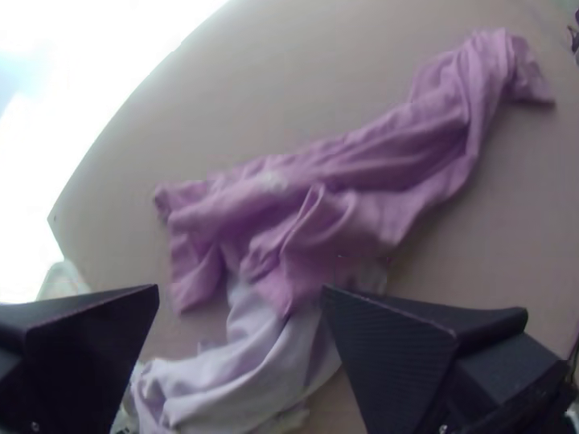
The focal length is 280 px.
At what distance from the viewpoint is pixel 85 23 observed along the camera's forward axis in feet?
1.086

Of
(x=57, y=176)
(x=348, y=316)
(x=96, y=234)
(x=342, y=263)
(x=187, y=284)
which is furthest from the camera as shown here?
(x=57, y=176)

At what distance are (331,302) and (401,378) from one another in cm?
4.7

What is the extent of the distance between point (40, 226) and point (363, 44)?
66.5 centimetres

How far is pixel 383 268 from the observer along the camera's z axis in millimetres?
247

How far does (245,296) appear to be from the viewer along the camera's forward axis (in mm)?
234

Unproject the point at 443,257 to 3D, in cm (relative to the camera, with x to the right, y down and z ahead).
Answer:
(15.3, 3.8, 24.0)

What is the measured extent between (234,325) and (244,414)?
0.082 metres

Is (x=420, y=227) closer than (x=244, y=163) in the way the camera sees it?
Yes

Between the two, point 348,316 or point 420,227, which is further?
point 420,227

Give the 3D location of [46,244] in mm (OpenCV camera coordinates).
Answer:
(-414, 47, 340)

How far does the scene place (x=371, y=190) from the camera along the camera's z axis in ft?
0.800

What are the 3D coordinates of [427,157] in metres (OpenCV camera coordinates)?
(0.139, -0.057, 0.247)

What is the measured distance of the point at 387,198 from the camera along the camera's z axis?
0.243m

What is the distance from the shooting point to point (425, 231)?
249 millimetres

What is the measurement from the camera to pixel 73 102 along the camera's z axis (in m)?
0.392

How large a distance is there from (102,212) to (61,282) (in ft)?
0.460

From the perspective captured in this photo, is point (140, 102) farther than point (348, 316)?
Yes

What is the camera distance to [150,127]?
1.127ft

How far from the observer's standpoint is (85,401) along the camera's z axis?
45 mm

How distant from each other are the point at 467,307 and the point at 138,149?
444mm

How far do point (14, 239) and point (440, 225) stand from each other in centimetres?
78.5

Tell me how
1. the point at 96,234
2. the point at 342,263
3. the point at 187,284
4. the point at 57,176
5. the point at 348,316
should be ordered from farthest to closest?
1. the point at 57,176
2. the point at 96,234
3. the point at 187,284
4. the point at 342,263
5. the point at 348,316
